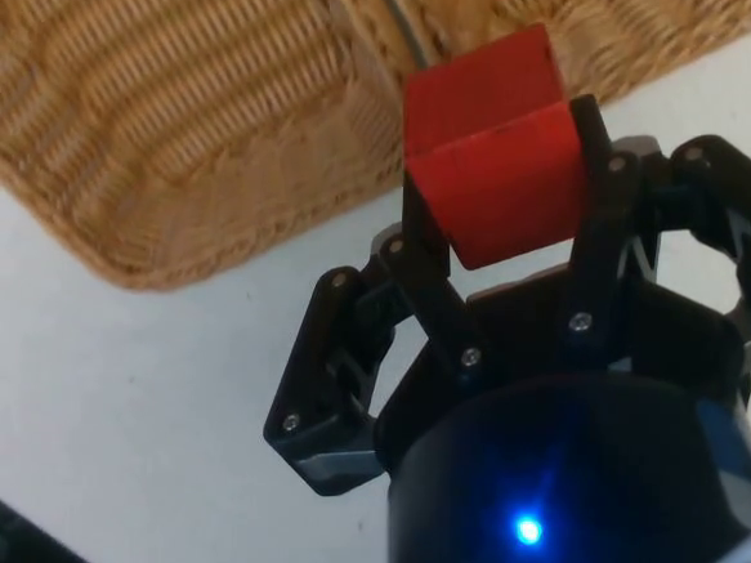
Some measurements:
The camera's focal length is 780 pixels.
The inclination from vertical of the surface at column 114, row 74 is 87 degrees.
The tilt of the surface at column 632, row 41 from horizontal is 69 degrees.
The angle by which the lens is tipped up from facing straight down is 38 degrees.
